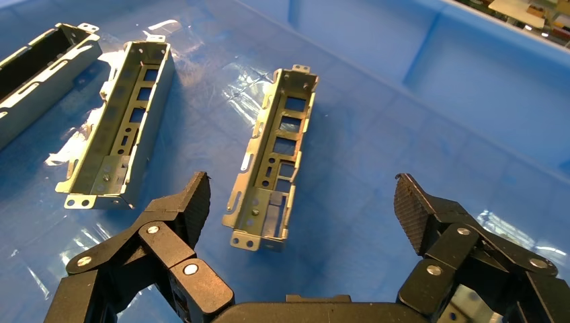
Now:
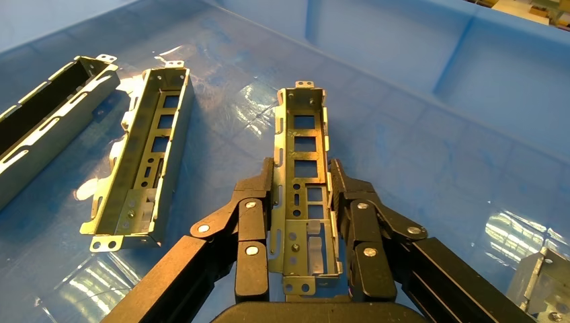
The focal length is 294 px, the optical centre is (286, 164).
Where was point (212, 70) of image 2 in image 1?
[194, 47]
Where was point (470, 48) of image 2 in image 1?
[436, 42]
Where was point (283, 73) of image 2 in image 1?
[263, 55]
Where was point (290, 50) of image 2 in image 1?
[272, 32]
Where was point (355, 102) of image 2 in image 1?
[329, 87]
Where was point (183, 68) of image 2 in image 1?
[164, 43]
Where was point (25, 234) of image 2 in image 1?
[3, 191]
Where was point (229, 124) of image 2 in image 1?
[206, 100]
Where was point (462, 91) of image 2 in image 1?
[428, 83]
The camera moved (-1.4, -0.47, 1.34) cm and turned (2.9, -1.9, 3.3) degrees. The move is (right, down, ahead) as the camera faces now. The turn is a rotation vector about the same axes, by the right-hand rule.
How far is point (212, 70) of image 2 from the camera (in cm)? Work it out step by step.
In image 1: (194, 47)
Lens distortion: small
Without the rotation = (194, 47) rotated by (-2.9, 1.9, -3.3) degrees = (200, 70)
Parallax in x = 200 - 212 = -12 px
Pixels from centre = 200 - 286 = -86 px
Depth = (focal length * move right - pixels from centre * move ahead) / parallax = (294 * (-1.4) - (-86) * 1.34) / (-12) = (-411.6 - (-115.24)) / (-12) = -296.36 / (-12) = 24.7 cm
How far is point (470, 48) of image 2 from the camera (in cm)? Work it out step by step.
In image 1: (436, 42)
Lens distortion: small
Without the rotation = (436, 42) rotated by (-2.9, 1.9, -3.3) degrees = (438, 49)
Parallax in x = 438 - 470 = -32 px
Pixels from centre = 438 - 286 = 152 px
Depth = (focal length * move right - pixels from centre * move ahead) / parallax = (294 * (-1.4) - 152 * 1.34) / (-32) = (-411.6 - 203.68) / (-32) = -615.28 / (-32) = 19.2 cm
